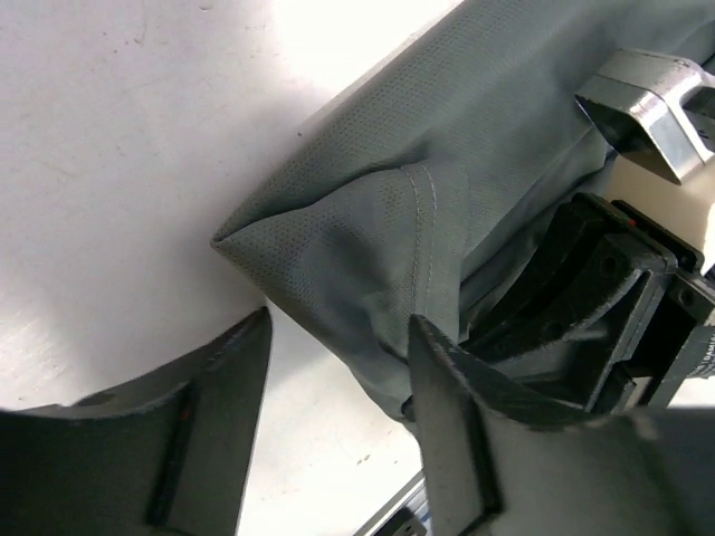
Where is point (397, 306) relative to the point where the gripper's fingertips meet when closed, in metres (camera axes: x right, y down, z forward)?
(0.021, -0.004, 0.014)

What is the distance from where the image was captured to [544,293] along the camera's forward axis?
18.7 centimetres

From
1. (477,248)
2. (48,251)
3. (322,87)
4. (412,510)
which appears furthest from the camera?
(412,510)

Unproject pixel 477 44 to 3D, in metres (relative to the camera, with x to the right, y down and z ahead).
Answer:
(0.040, -0.074, 0.142)

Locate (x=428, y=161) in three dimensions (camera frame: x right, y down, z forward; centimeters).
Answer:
(2.5, -3.8, 15.2)

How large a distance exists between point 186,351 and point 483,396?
0.323 ft

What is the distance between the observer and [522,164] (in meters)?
0.185

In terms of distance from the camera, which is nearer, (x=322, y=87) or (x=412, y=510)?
(x=322, y=87)

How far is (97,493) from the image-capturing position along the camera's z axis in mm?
56

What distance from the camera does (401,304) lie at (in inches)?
6.47

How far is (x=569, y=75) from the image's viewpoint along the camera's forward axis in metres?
0.178

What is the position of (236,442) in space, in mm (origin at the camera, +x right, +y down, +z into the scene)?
(-29, 42, 106)

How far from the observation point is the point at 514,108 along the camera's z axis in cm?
17.0

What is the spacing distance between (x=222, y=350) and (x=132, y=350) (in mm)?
41

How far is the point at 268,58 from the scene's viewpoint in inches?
4.30

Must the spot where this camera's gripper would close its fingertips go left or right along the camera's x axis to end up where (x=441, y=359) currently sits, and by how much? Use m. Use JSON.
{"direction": "right", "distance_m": 0.026}

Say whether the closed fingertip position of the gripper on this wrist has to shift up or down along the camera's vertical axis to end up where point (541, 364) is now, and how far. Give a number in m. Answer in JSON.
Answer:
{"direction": "down", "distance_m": 0.022}

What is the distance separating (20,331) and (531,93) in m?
0.185

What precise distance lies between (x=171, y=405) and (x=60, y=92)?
0.221 feet

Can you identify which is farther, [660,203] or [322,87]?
[660,203]

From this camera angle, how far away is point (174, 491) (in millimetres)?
71

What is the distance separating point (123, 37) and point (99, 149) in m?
0.024

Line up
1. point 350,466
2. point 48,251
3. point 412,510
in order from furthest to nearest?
point 412,510, point 350,466, point 48,251

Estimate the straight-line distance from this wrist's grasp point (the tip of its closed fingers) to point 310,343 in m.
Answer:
0.030

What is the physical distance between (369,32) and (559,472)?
119 millimetres

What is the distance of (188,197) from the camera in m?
0.115
